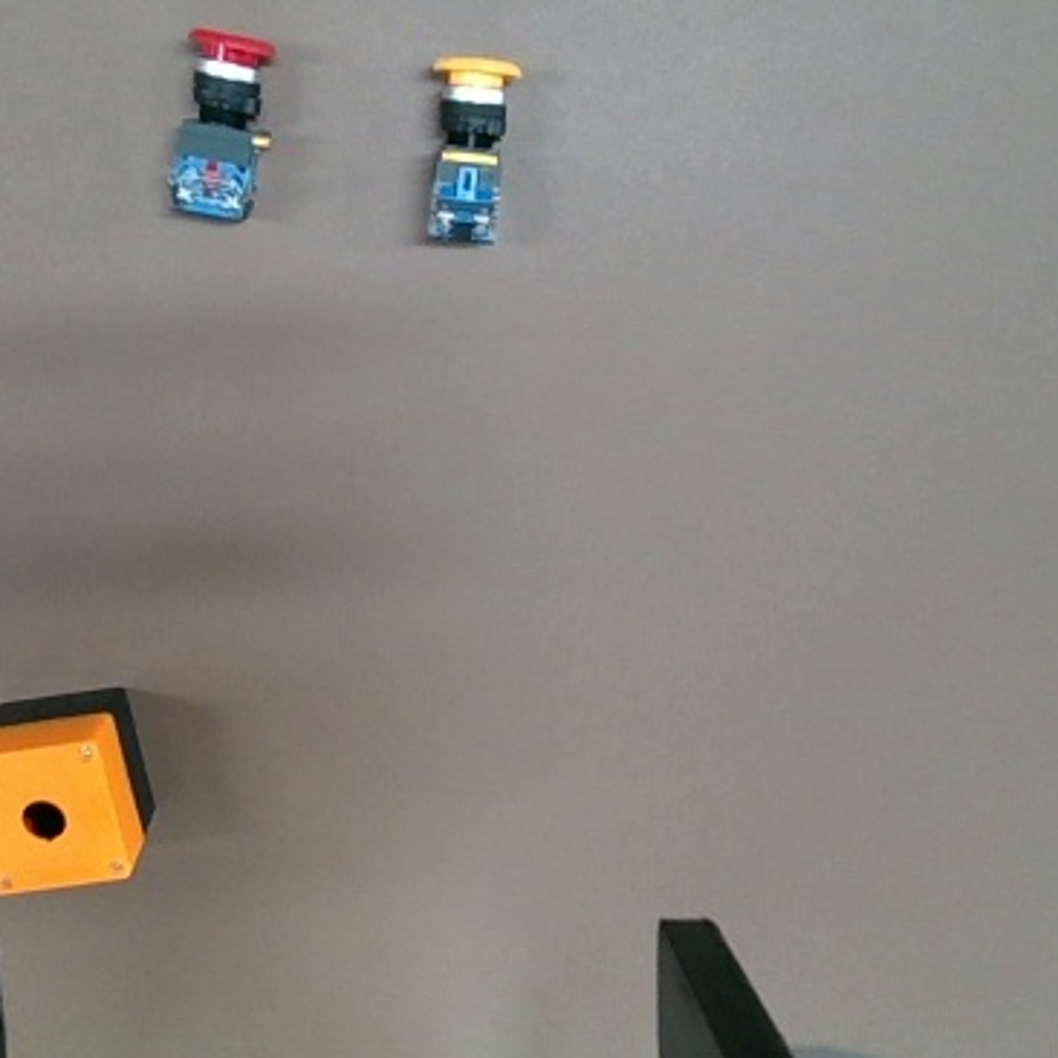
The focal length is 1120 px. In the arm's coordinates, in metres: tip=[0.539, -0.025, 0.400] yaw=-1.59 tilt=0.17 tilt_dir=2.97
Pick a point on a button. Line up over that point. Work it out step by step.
Button: at (224, 122)
Where the gripper would land: (393, 423)
Error right in the picture ≈ -0.072 m
Error up in the picture ≈ 0.141 m
Picture right, in the arm's axes = (cos(yaw), sin(yaw)) = (cos(-1.59), sin(-1.59)) = (-0.019, -1.000)
Picture up, in the arm's axes = (-sin(yaw), cos(yaw)) = (1.000, -0.019)
Move = error right * picture right + error up * picture up = -0.072 * (-0.019, -1.000) + 0.141 * (1.000, -0.019) = (0.142, 0.069) m
Target = tip + move = (0.539, -0.025) + (0.142, 0.069) = (0.681, 0.044) m
Distance to move = sqrt(0.142^2 + 0.069^2) = 0.158 m
Lined up before the move (within 0.02 m)? 0.158 >= 0.02, so no
